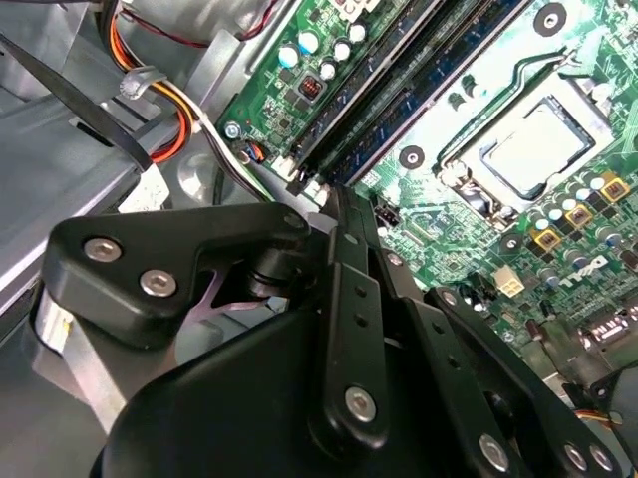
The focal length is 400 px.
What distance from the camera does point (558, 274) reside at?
0.220 metres

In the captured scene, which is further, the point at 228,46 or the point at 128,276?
the point at 228,46

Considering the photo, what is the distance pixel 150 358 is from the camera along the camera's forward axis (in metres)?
0.073

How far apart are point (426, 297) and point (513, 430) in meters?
0.043

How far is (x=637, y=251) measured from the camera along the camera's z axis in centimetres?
20.9

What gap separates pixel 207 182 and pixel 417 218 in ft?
0.368

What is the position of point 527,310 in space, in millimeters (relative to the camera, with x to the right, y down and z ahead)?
(126, 45, 235)

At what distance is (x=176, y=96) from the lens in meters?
0.158

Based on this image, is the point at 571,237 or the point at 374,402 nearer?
the point at 374,402

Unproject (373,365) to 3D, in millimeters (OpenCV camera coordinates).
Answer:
(10, 25, 74)

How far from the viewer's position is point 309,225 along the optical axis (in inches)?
4.79

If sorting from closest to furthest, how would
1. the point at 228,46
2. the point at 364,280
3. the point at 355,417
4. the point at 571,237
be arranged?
the point at 355,417, the point at 364,280, the point at 228,46, the point at 571,237

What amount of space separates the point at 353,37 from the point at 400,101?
0.032 meters

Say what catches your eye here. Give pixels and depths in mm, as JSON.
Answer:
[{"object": "ram", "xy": [419, 95], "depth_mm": 159}, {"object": "square metal CPU socket", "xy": [533, 139], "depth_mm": 175}]

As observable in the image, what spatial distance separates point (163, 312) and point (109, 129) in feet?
0.250

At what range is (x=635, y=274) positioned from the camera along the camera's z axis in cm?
21.7

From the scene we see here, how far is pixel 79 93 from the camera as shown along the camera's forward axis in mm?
115

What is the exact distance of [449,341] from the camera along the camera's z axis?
3.63 inches
